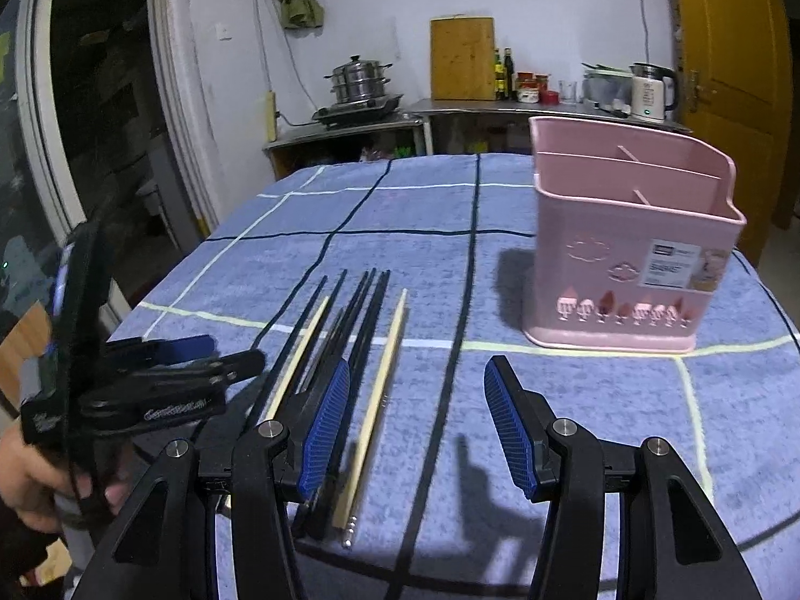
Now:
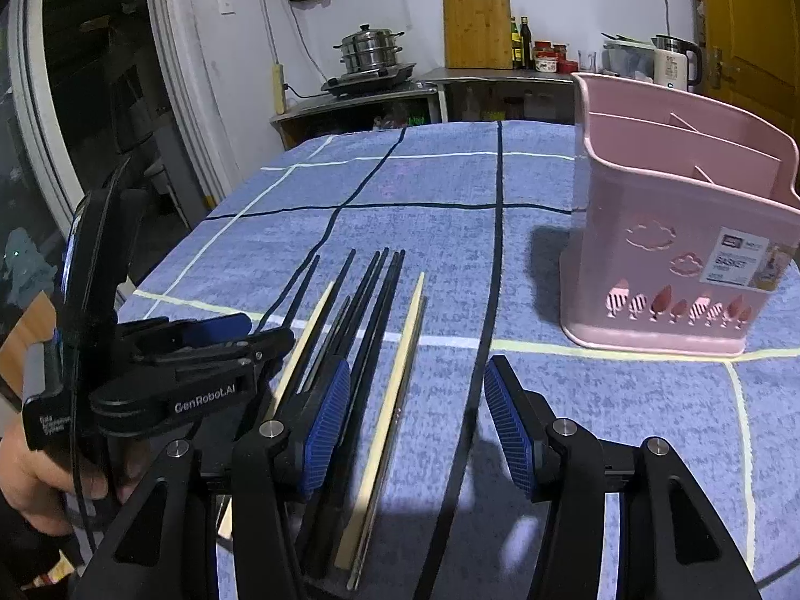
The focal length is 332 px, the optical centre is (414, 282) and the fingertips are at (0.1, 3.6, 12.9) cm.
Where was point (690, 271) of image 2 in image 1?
[628, 277]
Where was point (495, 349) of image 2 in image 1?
[466, 349]
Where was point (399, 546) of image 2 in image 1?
[386, 507]
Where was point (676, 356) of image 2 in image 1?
[625, 352]
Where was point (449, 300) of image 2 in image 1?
[427, 311]
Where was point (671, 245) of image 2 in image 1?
[608, 257]
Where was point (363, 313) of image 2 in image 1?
[355, 322]
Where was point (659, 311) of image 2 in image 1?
[605, 313]
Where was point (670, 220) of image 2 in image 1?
[605, 236]
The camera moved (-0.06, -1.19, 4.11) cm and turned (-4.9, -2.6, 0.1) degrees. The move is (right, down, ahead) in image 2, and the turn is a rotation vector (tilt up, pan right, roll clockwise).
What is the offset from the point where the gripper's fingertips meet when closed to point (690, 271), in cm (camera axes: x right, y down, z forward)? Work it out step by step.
Match in image 1: (628, 277)
Lens distortion: too large to triangulate
Depth ≈ 12.4 cm
Right of the camera ≈ 14.0 cm
Down from the camera ≈ -0.6 cm
From the fingertips = (right, down, depth) - fingertips = (14.0, -0.6, 12.4) - (0.1, 3.6, 12.9) = (13.9, -4.2, -0.5) cm
Between the fingers? no
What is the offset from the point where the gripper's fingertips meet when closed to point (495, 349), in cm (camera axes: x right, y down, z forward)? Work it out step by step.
Match in image 1: (466, 349)
Lens distortion: small
Corrected for the turn = (466, 349) rotated by (4.9, 2.6, -0.1) degrees = (481, 320)
Disparity in y = 320 - 349 = -29 px
Pixels from centre = 320 - 282 = 38 px
Depth = (focal length * move down - pixels from centre * move ahead) / disparity = (332 * (-1.19) - 38 * 4.11) / (-29) = (-395.08 - 156.18) / (-29) = -551.26 / (-29) = 19.0 cm
Right of the camera ≈ 4.8 cm
Down from the camera ≈ 4.0 cm
From the fingertips = (right, down, depth) - fingertips = (4.8, 4.0, 19.0) - (0.1, 3.6, 12.9) = (4.7, 0.4, 6.1) cm
Between the fingers? no
